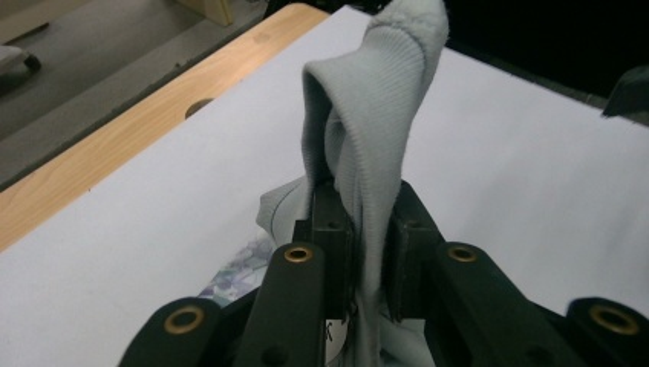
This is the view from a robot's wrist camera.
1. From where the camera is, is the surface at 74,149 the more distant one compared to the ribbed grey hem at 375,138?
yes
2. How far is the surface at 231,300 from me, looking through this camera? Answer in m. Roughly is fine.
0.25 meters.
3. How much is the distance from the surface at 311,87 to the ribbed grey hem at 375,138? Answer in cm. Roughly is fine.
I get 2 centimeters.
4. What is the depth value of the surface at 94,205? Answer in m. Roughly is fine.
Its depth is about 0.31 meters.
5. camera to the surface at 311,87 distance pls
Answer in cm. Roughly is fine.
Roughly 9 centimeters.
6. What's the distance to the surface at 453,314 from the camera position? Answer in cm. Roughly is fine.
6 centimeters.
